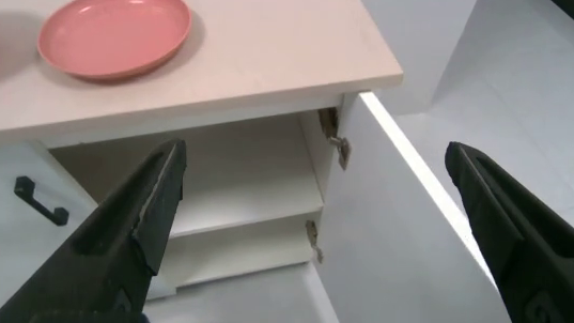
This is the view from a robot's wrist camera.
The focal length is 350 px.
Which object has the greater depth, pixel (x=467, y=287) or the plate at (x=113, y=32)?
Answer: The plate at (x=113, y=32) is further away.
For pixel (x=201, y=317) and pixel (x=1, y=91), whose distance to the camera is larger?
Answer: It's pixel (x=201, y=317).
Find the depth of pixel (x=513, y=109).
Answer: 140.4 centimetres, roughly.
What depth does the camera see pixel (x=281, y=61) at?
Answer: Pixel (x=281, y=61) sits about 39.7 centimetres away.
From this vantage point, how far off is pixel (x=476, y=140)?
Answer: It's 131.6 centimetres away.
